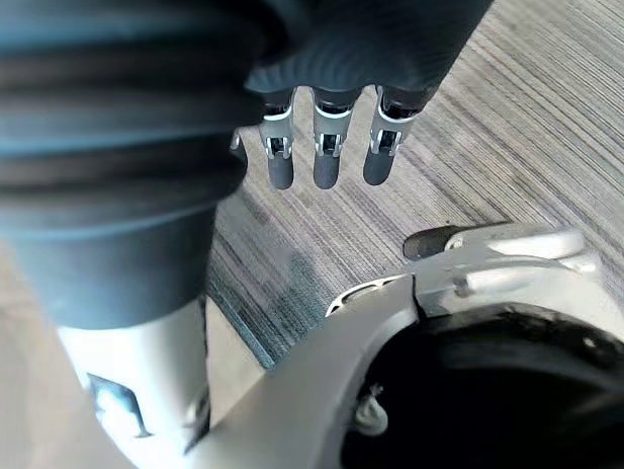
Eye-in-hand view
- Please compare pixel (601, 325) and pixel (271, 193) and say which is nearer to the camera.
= pixel (601, 325)
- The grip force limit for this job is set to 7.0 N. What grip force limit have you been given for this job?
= 7.0 N
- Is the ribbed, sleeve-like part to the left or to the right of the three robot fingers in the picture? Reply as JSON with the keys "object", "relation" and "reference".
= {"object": "ribbed sleeve-like part", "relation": "left of", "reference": "three robot fingers"}
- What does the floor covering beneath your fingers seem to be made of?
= It seems to be made of woven carpet fabric.
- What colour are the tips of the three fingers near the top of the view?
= The fingertips are dark grey.
